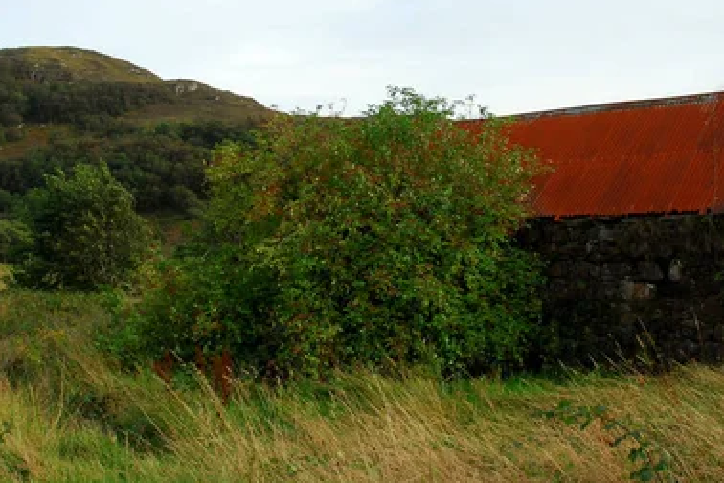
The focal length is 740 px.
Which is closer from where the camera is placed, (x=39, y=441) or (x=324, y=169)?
(x=39, y=441)

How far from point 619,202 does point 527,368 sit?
8.82 ft

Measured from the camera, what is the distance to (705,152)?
1037 cm

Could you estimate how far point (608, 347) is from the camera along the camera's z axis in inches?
403

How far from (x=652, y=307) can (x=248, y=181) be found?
601 centimetres

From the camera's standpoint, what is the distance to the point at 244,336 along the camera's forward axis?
10.0 metres

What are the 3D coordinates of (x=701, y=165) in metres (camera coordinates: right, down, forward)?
(4.78, -1.07, 10.16)

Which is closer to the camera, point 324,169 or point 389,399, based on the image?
point 389,399

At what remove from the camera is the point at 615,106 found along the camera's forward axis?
12.5 m

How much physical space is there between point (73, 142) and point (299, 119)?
67.1 meters

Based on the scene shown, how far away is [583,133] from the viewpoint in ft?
40.1

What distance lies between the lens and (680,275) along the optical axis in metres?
9.64

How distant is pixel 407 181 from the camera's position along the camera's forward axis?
31.9 ft

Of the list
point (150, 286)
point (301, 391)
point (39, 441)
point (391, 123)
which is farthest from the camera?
point (150, 286)

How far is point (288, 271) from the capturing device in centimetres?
911

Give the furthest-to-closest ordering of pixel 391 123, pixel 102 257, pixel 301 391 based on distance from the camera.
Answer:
pixel 102 257 > pixel 391 123 > pixel 301 391

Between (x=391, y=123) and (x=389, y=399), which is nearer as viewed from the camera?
(x=389, y=399)

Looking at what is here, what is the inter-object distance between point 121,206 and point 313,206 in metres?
19.7

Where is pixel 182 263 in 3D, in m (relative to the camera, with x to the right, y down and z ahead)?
(-2.61, 0.33, 11.11)

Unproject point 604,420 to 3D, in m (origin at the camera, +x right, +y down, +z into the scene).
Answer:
(1.62, 1.19, 4.84)

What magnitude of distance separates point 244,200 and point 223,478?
21.7 feet

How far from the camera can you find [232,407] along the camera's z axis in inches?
297

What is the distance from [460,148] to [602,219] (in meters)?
2.21
